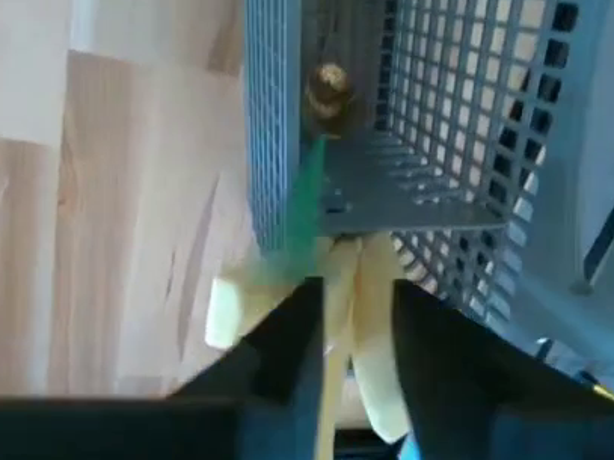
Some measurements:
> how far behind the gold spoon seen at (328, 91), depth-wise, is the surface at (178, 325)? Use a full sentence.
The surface at (178, 325) is more remote from the camera than the gold spoon seen at (328, 91) by 0.062 m.
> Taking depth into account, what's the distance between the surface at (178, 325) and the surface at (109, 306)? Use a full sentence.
In the real scene, the surface at (178, 325) and the surface at (109, 306) are separated by 0.047 m, point to point.
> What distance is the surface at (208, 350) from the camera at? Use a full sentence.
The surface at (208, 350) lies at roughly 0.360 m from the camera.
